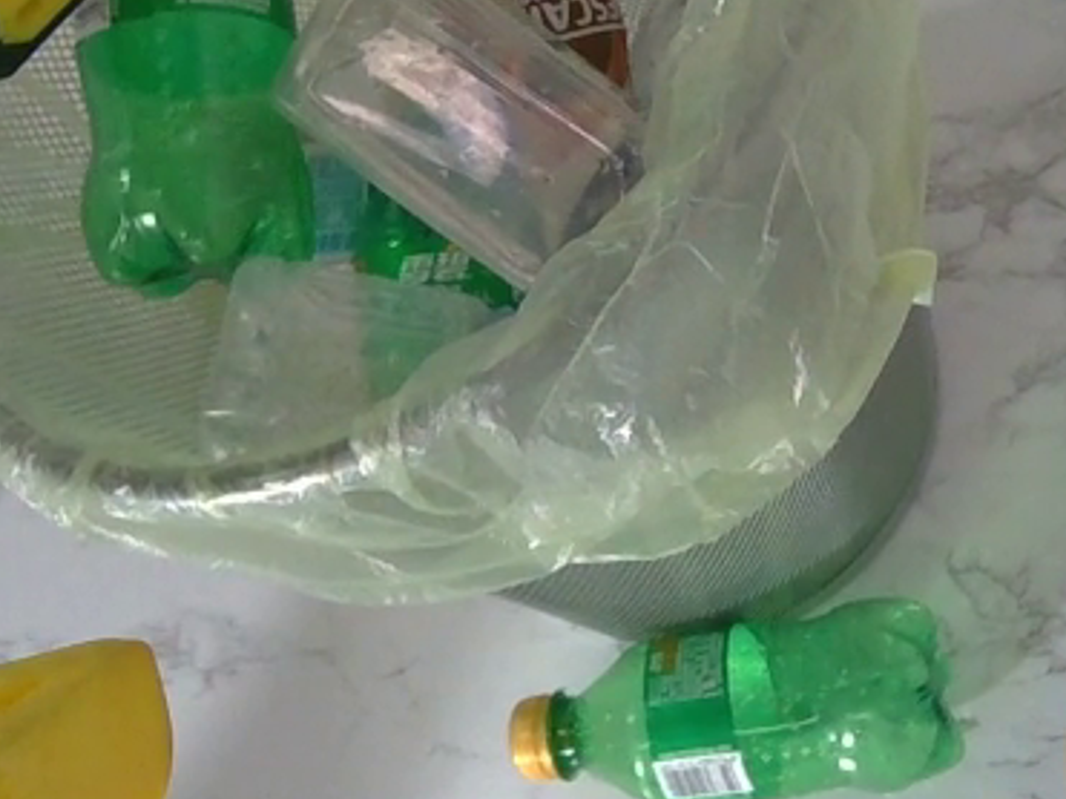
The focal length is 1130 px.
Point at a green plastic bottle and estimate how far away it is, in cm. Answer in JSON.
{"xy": [745, 714], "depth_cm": 37.6}
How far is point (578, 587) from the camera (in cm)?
35.1
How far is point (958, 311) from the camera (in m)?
0.478
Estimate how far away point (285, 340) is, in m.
0.286
